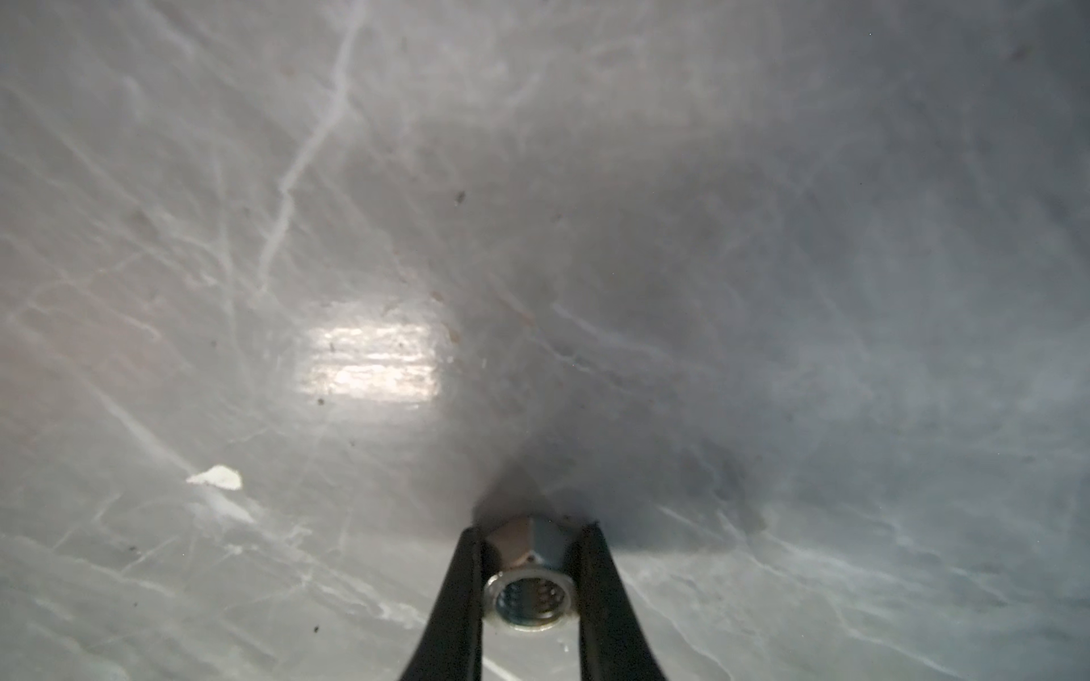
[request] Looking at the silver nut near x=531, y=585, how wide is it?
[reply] 1.8 cm.
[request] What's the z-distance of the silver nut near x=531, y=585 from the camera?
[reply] 9.5 cm.
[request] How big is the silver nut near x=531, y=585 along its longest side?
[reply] 2.7 cm.
